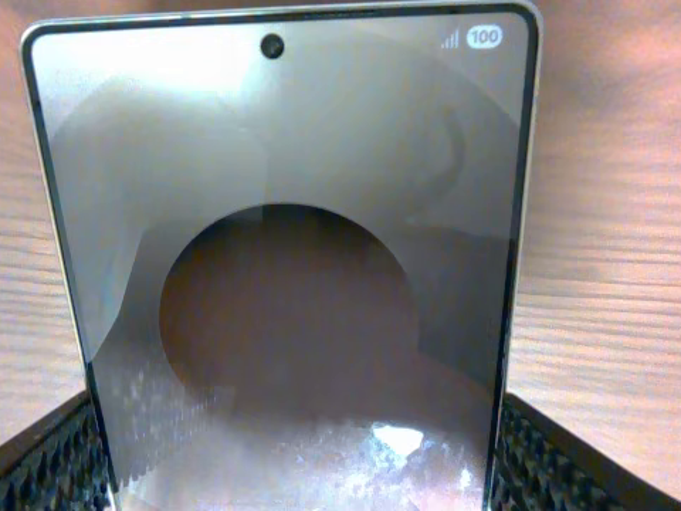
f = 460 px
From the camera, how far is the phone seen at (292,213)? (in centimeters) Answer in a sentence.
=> The estimated depth of the phone seen at (292,213) from the camera is 6.9 cm.
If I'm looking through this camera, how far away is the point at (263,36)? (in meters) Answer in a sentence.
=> The point at (263,36) has a depth from the camera of 0.061 m.
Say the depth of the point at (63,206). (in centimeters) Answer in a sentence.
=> In camera coordinates, the point at (63,206) has a depth of 6.8 cm.
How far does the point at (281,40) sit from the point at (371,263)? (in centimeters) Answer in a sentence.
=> In the real scene, the point at (371,263) and the point at (281,40) are separated by 3.4 cm, point to point.
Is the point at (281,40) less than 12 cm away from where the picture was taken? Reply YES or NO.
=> YES
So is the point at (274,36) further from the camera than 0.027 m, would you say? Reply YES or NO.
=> YES
